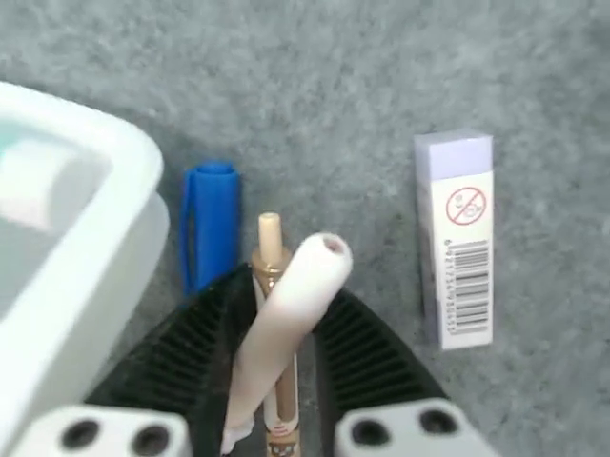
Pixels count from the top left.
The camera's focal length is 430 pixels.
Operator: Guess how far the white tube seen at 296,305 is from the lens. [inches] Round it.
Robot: 4
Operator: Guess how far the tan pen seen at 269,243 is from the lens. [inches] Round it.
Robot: 5
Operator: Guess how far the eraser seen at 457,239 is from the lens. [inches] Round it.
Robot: 4
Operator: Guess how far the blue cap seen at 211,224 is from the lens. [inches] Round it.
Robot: 5
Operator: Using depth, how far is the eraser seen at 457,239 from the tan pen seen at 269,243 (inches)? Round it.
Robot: 2
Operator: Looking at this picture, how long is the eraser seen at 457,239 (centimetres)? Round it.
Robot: 6
